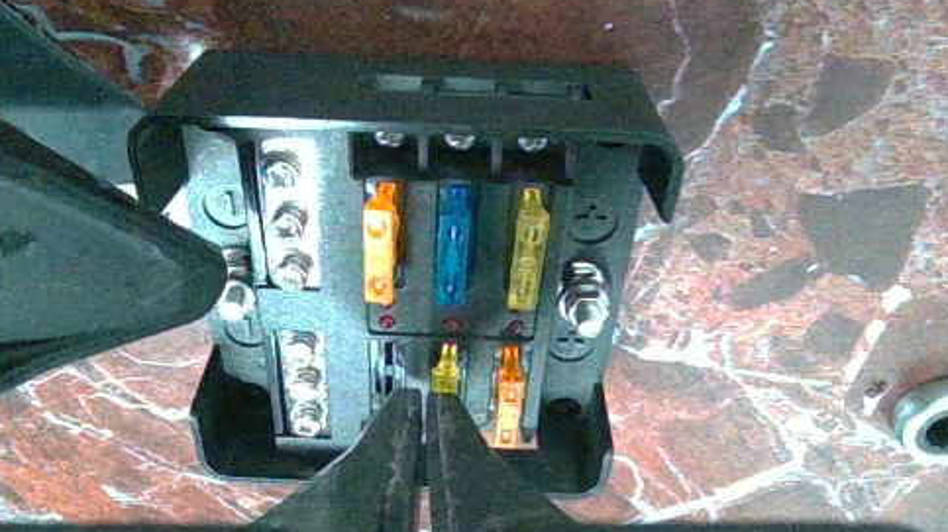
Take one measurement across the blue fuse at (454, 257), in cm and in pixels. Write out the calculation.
True size ≈ 2.2 cm
Opposite edges: (452, 307), (458, 186)
Apparent size = √((458 − 452)² + (307 − 186)²) = 121 px
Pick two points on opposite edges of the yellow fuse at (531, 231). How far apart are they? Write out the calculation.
True size ≈ 2.1 cm
Opposite edges: (523, 308), (536, 189)
Apparent size = √((536 − 523)² + (308 − 189)²) = 120 px
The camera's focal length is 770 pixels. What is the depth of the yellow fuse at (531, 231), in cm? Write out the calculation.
Distance = focal length × true size ÷ apparent size = 770 × 2.1 ÷ 120 = 13.5 cm
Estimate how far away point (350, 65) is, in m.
0.135
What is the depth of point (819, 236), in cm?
16.1
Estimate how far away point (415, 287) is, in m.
0.142
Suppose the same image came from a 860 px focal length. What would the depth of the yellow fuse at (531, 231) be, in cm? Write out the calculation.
Distance = focal length × true size ÷ apparent size = 860 × 2.1 ÷ 120 = 15.1 cm
